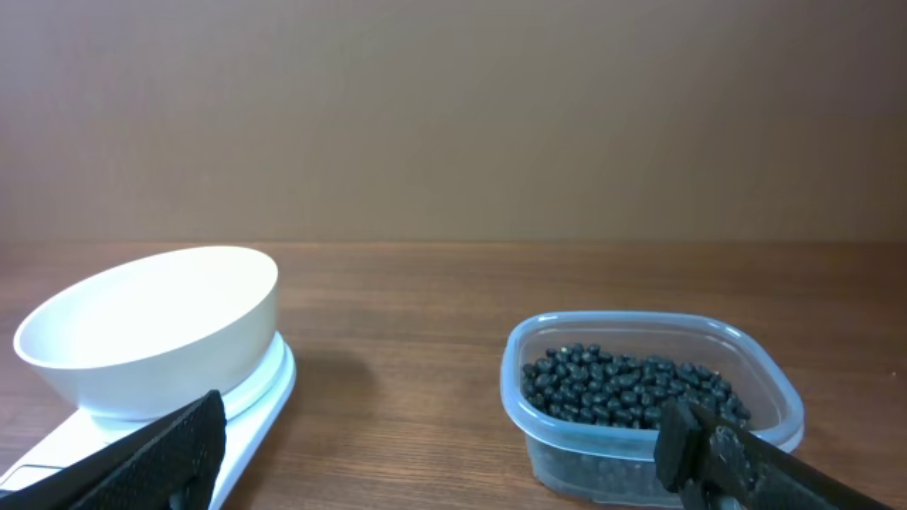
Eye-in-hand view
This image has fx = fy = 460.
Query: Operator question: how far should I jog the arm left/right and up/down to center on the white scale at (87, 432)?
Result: 25.9 cm left, then 18.0 cm down.
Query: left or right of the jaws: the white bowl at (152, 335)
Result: Left.
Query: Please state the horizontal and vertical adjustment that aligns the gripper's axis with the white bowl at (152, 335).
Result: 25.5 cm left, then 15.4 cm down.
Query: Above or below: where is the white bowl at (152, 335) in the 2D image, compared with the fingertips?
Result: Above.
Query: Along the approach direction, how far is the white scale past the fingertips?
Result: Approx. 16.9 cm.
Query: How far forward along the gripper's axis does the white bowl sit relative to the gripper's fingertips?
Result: Approx. 25.2 cm.
